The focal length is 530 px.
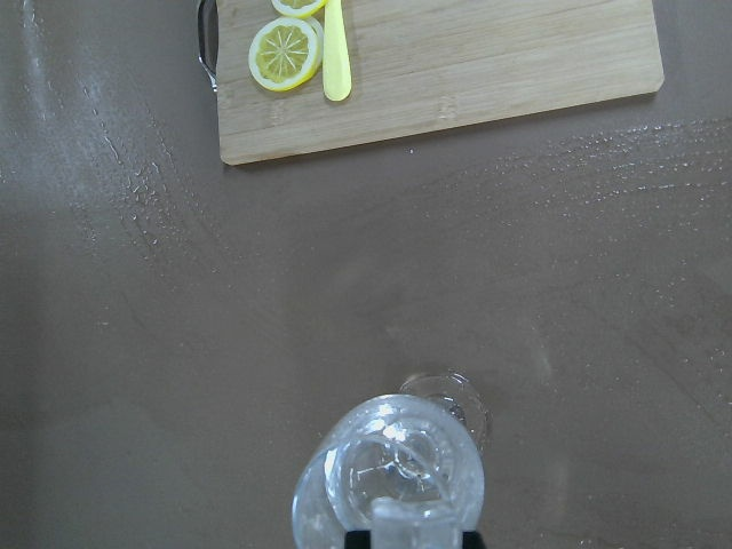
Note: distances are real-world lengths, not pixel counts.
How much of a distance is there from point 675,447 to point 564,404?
72 mm

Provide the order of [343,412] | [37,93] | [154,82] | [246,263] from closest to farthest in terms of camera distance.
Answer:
[343,412] → [246,263] → [154,82] → [37,93]

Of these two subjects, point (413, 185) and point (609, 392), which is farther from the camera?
point (413, 185)

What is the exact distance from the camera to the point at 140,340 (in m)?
0.455

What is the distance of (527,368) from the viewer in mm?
371

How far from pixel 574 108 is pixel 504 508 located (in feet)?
0.940

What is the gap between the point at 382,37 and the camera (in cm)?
40.3

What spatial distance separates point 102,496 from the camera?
451mm

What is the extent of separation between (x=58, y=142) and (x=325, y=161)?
269mm

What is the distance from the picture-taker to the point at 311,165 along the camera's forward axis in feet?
1.405

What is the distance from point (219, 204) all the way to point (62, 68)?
0.735ft

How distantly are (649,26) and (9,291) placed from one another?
0.575 meters

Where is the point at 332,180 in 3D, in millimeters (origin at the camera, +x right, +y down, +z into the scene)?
(-28, -74, 422)

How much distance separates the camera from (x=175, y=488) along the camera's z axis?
434 millimetres

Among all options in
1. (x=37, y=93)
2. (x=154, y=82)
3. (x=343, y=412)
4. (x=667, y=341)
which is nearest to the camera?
(x=667, y=341)

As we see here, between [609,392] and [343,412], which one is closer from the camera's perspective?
[609,392]

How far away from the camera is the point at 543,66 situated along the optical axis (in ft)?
1.217

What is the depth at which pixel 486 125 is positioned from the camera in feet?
1.293

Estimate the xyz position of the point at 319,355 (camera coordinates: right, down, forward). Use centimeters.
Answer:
(-3.7, 6.4, 41.2)

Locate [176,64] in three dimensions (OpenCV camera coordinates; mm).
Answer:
(-170, -186, 471)

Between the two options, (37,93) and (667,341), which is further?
(37,93)

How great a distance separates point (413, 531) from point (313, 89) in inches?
13.60

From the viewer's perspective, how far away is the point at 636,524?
345 millimetres
